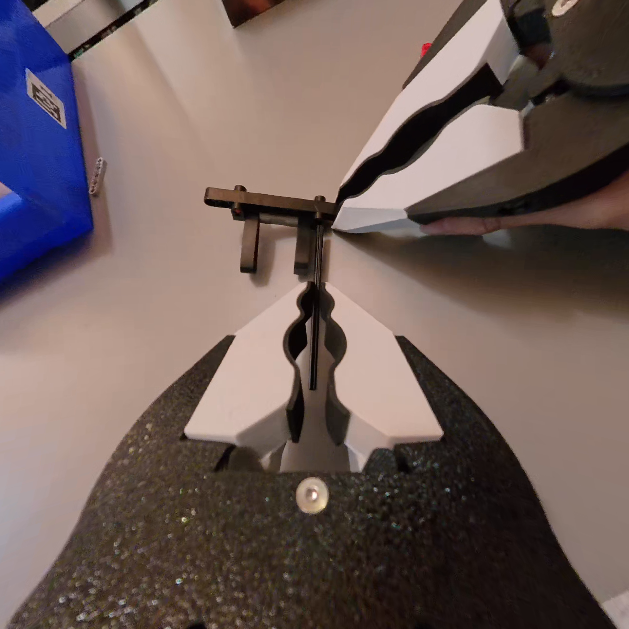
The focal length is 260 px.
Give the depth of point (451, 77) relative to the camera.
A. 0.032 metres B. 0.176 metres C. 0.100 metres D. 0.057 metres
C

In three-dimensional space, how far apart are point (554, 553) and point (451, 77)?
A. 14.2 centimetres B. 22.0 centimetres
A

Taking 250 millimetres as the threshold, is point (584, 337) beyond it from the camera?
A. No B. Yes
A

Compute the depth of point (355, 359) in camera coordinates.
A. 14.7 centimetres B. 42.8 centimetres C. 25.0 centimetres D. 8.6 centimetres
D

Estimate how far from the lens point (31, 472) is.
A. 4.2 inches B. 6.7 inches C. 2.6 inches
B

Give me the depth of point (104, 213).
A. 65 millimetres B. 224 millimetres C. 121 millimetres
B

